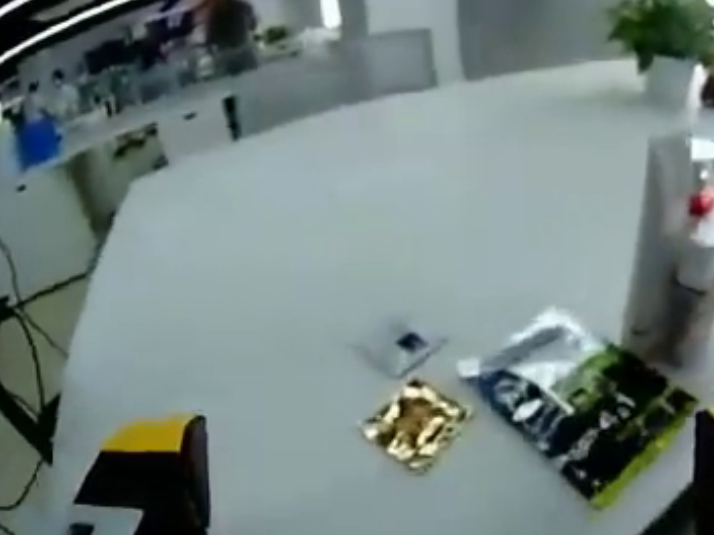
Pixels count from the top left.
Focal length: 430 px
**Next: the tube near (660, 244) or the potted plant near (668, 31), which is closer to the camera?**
The tube.

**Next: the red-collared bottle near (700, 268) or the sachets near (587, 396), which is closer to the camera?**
The red-collared bottle.

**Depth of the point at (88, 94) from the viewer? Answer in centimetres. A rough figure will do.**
393 centimetres.

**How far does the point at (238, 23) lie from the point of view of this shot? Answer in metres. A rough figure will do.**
3.53 metres.

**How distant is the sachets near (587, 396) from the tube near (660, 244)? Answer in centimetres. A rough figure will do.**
12 centimetres.

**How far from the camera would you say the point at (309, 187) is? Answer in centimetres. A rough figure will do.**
72 centimetres.

